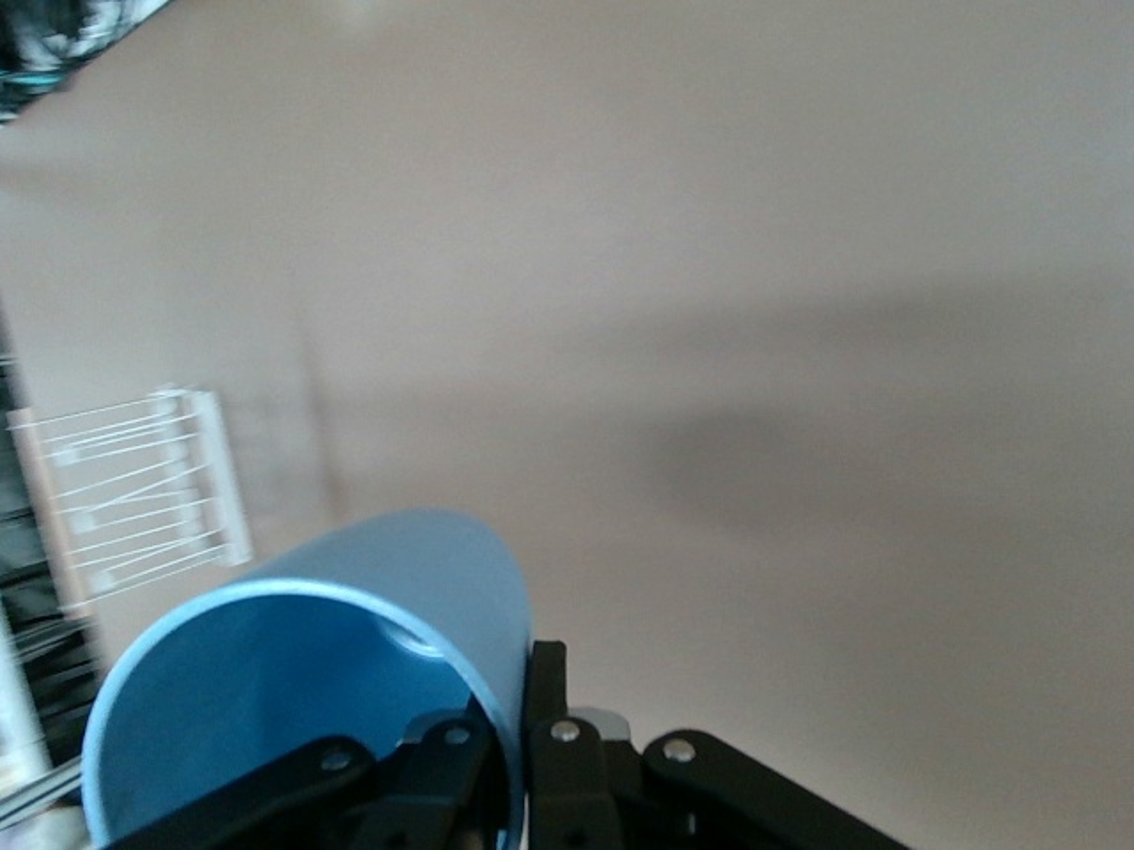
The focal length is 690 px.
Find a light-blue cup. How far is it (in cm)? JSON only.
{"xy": [222, 680], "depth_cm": 15.9}
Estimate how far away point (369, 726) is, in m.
0.192
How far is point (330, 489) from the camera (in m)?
0.745
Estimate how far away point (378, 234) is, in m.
0.600
